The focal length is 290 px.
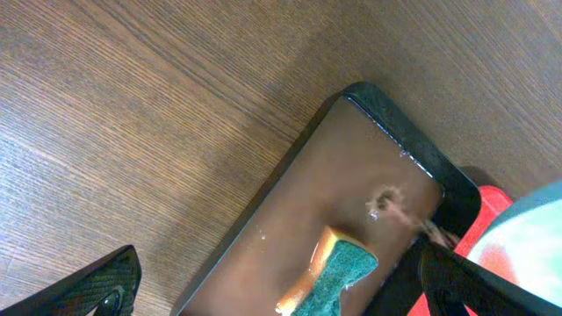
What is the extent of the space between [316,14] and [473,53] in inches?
6.90

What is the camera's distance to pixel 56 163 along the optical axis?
8.11 inches

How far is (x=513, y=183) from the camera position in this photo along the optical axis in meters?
0.333

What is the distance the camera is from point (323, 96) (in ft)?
0.827

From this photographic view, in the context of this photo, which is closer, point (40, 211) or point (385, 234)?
point (40, 211)

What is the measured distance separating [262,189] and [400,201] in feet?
0.470

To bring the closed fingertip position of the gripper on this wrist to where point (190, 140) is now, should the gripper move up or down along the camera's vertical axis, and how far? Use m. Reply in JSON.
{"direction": "up", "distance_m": 0.048}

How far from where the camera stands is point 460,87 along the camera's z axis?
291 millimetres

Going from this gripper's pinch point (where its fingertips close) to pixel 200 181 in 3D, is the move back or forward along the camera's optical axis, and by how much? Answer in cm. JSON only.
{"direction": "forward", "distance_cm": 14.0}

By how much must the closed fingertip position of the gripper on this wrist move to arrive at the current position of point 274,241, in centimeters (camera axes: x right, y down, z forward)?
(-0.6, 4.1, 16.2)

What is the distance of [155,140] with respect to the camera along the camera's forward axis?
221mm

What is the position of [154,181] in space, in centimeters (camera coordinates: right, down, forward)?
(-10.1, 1.8, 22.6)

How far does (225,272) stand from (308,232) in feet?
0.271

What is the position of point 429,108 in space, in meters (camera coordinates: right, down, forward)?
(0.148, -0.051, 0.285)

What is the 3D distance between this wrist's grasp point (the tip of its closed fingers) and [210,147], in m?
0.156

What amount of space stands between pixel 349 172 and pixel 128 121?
19.1 centimetres

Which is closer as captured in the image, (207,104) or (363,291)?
(207,104)

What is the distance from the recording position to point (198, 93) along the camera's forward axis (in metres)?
0.224

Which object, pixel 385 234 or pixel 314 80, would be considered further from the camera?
pixel 385 234

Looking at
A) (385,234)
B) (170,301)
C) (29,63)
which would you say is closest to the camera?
(29,63)

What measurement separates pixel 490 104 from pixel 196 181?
1.030 ft

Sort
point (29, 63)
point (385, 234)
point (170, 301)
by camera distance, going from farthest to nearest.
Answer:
point (385, 234) > point (170, 301) > point (29, 63)

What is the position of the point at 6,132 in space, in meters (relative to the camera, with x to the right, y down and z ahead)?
(-0.191, -0.018, 0.195)

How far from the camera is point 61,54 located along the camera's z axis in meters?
0.197

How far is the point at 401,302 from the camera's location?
0.894ft

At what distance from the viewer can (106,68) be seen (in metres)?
0.205

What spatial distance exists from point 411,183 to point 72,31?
31.2 centimetres
